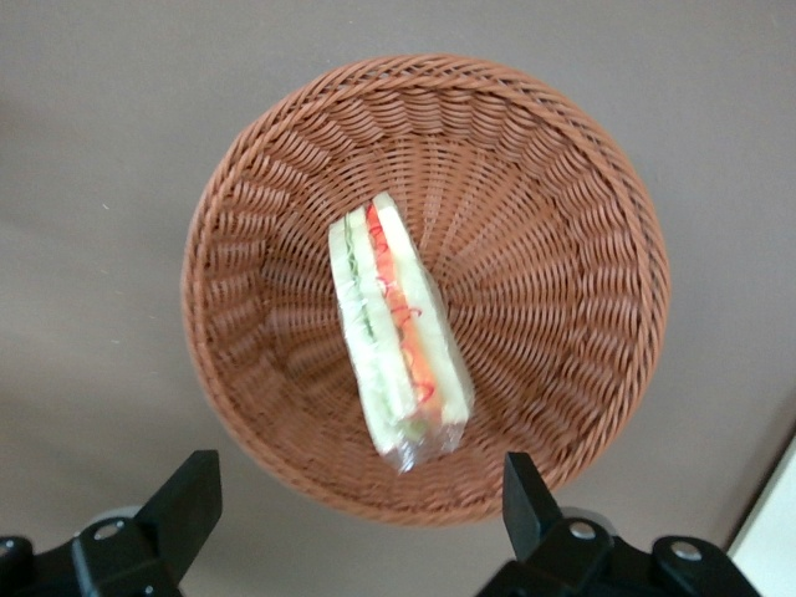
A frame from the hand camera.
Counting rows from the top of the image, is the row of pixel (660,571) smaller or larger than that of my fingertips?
larger
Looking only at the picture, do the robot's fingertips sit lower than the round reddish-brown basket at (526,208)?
yes
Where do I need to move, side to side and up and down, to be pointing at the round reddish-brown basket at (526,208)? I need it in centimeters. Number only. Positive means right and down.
(9.5, -8.9)
